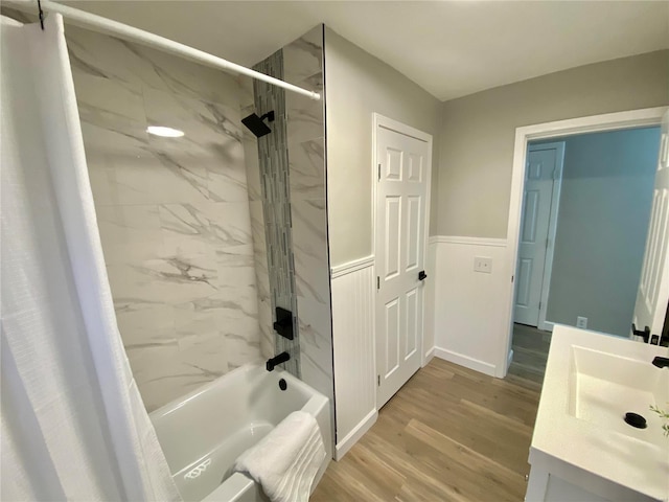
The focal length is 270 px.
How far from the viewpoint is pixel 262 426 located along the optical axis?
1.79 m

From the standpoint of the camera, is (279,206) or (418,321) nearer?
(279,206)

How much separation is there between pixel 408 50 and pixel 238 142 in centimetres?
115

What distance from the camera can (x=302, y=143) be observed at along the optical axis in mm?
1396

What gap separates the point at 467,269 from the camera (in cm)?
229

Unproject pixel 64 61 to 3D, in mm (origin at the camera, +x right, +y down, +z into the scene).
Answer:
(-598, -420, 588)

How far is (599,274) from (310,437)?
3.18 meters

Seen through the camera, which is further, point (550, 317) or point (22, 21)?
point (550, 317)

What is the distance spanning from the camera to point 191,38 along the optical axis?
1325 millimetres

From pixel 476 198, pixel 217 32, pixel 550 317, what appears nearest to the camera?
pixel 217 32

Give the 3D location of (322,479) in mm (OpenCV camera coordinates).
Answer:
(-67, 1282, 1491)

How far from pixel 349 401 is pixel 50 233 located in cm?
157

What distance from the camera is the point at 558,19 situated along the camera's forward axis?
4.05 feet

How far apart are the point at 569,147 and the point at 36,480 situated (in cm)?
410

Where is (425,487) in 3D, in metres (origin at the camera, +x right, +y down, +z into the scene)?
(0.49, 1.26, 1.42)

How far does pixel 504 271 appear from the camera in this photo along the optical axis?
82.6 inches

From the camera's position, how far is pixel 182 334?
1.57 metres

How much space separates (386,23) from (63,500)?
1991 millimetres

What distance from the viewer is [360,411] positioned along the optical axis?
171 centimetres

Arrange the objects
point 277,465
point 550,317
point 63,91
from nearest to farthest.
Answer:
point 63,91 < point 277,465 < point 550,317

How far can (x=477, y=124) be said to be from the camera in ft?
6.93

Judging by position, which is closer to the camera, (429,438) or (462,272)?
(429,438)

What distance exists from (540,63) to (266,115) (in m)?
1.71
